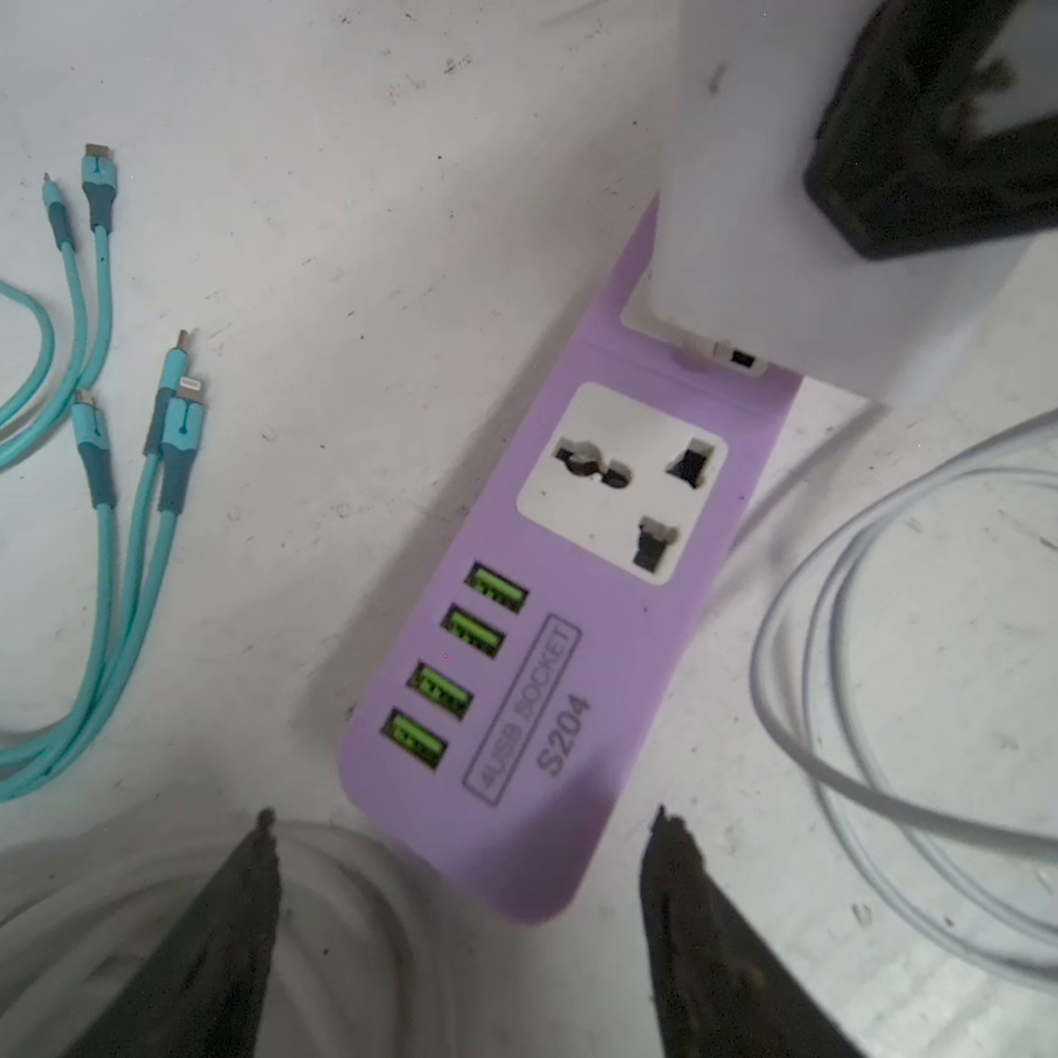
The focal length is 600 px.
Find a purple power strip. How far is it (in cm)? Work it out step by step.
Position in the image: (499, 813)
Edges: (429, 862), (717, 367)
Apparent span = sqrt((717 - 429)**2 + (862 - 367)**2) = 573 px
Actual span ~ 11.0 cm
Distance = focal length * actual span / apparent span = 600 * 11.0 / 573 = 11.5 cm
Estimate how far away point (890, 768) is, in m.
0.13
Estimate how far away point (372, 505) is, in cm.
16.3
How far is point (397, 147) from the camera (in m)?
0.21
